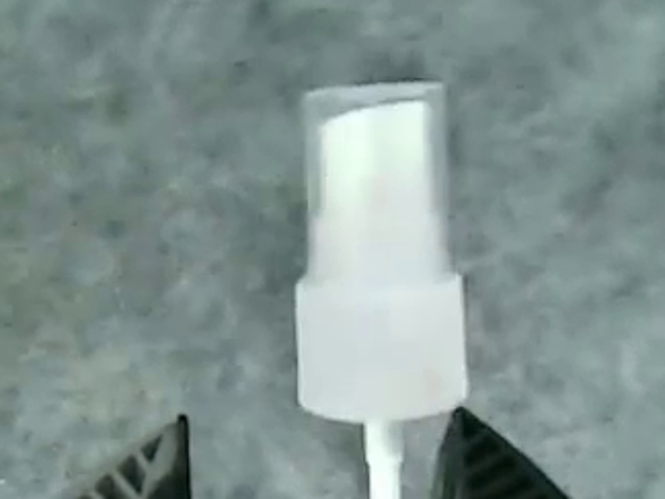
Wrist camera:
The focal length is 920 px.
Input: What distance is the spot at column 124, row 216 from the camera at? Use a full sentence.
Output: The z-distance from the camera to the spot at column 124, row 216 is 143 millimeters.
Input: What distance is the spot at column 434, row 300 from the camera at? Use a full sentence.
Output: The z-distance from the camera to the spot at column 434, row 300 is 130 millimeters.
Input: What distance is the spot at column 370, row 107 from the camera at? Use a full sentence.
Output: The z-distance from the camera to the spot at column 370, row 107 is 132 millimeters.
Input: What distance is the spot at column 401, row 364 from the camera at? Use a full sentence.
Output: The z-distance from the camera to the spot at column 401, row 364 is 129 millimeters.
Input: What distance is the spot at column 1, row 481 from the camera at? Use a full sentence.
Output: The z-distance from the camera to the spot at column 1, row 481 is 150 millimeters.
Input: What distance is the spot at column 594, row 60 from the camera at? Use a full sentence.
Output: The z-distance from the camera to the spot at column 594, row 60 is 139 millimeters.
